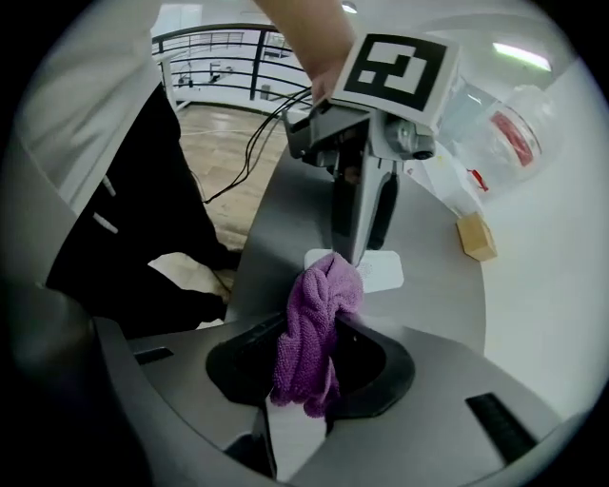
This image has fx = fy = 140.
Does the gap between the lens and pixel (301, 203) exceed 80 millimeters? yes
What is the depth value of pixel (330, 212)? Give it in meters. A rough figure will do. Close to 0.19 meters.
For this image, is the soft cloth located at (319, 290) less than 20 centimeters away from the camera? yes
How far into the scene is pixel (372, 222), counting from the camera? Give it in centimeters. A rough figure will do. Maybe 12 centimeters.
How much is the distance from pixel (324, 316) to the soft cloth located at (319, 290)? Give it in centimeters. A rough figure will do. They're about 2 centimeters apart.
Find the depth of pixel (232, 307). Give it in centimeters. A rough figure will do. Around 12 centimeters.
